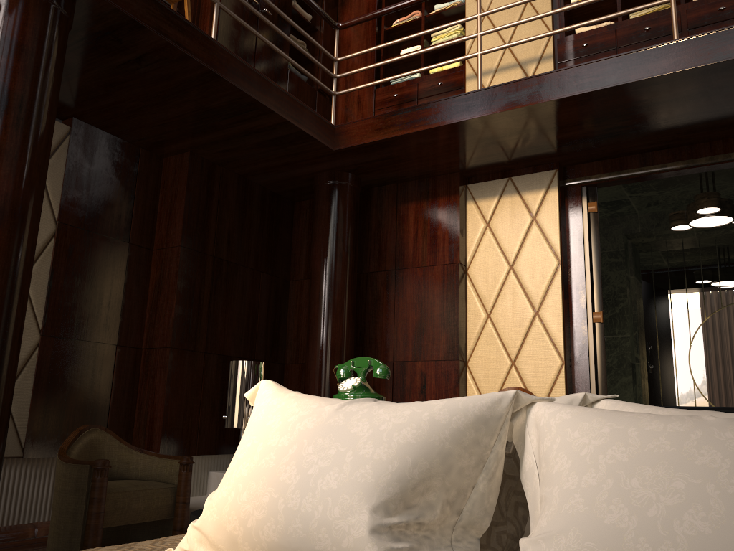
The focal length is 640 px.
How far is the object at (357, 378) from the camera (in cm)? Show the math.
Edges: (335, 376), (390, 376)
True span ~ 16.0 cm
Span in pixels = 390 - 335 = 55 px
Depth = focal length * true span / span in pixels = 640 * 16.0 / 55 = 186.2 cm
